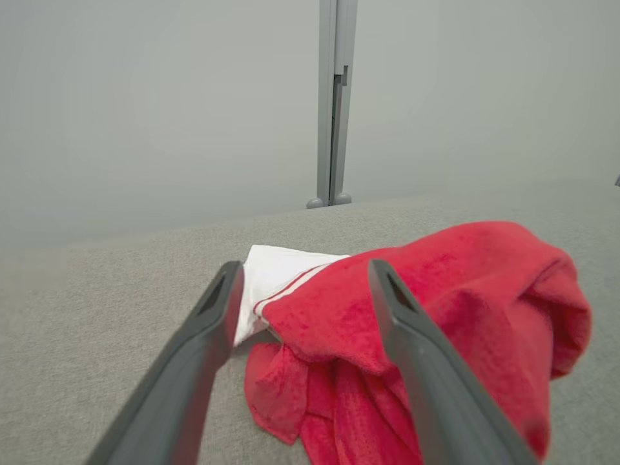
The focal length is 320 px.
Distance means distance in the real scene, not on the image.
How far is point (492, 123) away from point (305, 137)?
47.0 cm

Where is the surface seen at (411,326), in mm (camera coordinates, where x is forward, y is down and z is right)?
(74, 23, 24)

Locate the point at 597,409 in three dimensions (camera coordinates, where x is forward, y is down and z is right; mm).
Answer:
(177, 108, 176)

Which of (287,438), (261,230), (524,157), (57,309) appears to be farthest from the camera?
(524,157)

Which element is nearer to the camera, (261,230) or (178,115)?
(261,230)

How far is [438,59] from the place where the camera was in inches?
25.49

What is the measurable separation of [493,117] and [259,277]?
0.756 meters

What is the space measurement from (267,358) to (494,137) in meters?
0.831

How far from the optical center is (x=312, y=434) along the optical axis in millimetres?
163

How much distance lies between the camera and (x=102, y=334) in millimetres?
228

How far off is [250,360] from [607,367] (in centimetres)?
24.1

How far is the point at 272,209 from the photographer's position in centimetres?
70.2

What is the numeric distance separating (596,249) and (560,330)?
26.5 cm

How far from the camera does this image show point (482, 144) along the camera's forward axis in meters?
0.786

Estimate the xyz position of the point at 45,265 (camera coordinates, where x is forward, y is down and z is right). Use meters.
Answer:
(0.313, 0.033, -0.267)

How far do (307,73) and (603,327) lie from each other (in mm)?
560

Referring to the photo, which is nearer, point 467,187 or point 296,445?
point 296,445

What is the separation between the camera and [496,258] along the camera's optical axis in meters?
0.145

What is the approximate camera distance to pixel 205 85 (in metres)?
0.546

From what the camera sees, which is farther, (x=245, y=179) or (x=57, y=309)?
(x=245, y=179)

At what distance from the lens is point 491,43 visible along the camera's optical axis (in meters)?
0.659

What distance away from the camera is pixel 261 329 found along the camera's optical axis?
0.209 m

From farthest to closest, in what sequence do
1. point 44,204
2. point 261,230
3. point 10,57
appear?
point 44,204 > point 10,57 > point 261,230
